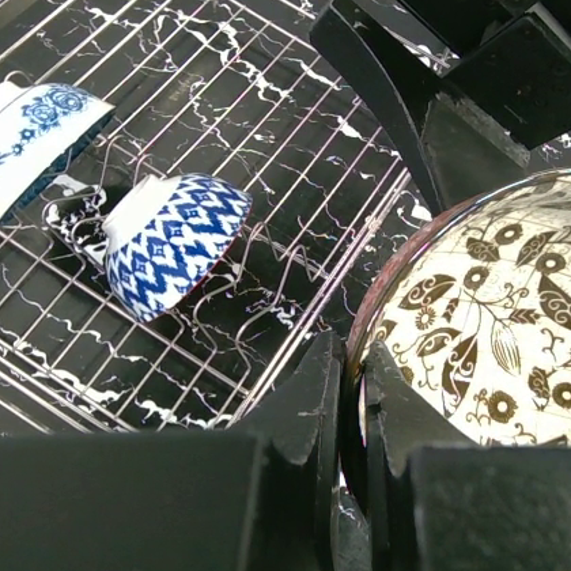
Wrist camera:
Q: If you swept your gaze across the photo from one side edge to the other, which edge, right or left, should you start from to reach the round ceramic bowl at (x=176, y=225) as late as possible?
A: right
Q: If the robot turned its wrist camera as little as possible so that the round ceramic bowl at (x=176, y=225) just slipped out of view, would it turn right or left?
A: right
